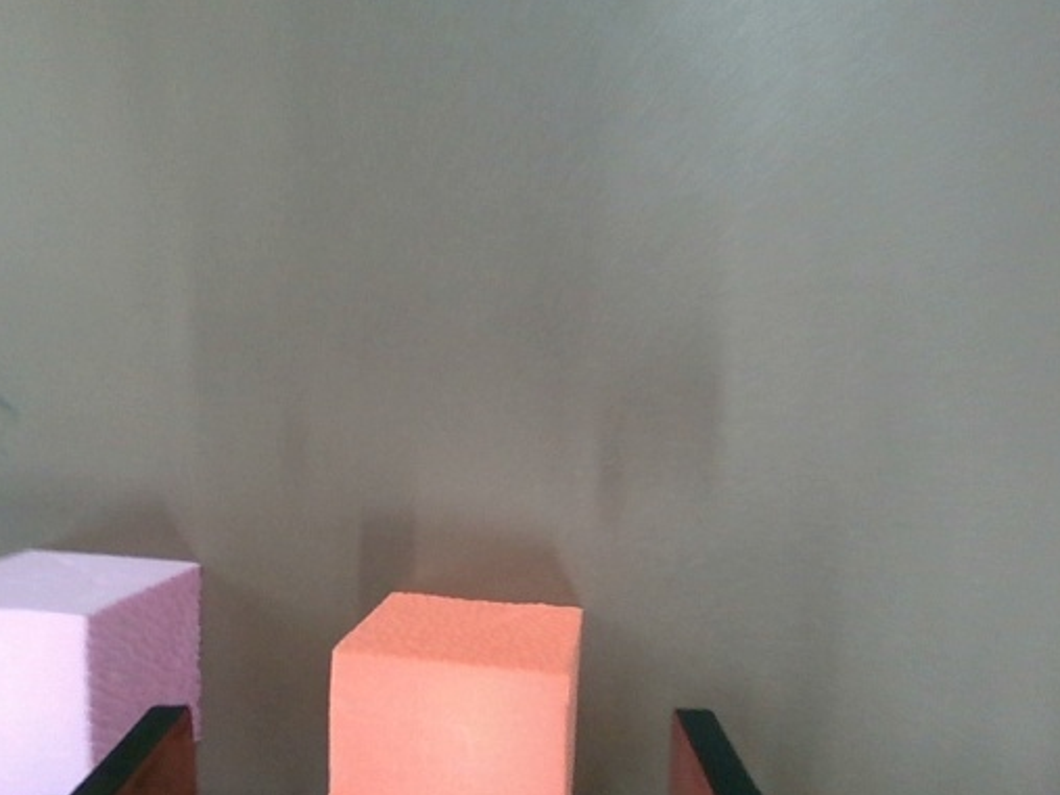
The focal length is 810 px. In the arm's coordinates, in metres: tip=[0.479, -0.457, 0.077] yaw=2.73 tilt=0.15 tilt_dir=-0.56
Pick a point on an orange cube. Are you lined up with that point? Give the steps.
Orange cube: pixel (450, 750)
Where the gripper would land: (454, 708)
Error right in the image ≈ -0.001 m
Error up in the image ≈ -0.009 m
Image right, in the arm's axes = (cos(yaw), sin(yaw)) = (cos(2.73), sin(2.73)) = (-0.916, 0.400)
Image up, in the arm's axes = (-sin(yaw), cos(yaw)) = (-0.400, -0.916)
Move = error right × image right + error up × image up = -0.001 × (-0.916, 0.400) + (-0.009) × (-0.400, -0.916) = (0.005, 0.008) m
New position = tip + move = (0.479, -0.457) + (0.005, 0.008) = (0.484, -0.449) m
Distance to move = √(0.005² + 0.008²) = 0.009 m
Lined up (within 0.02 m)? 0.009 < 0.02, so yes
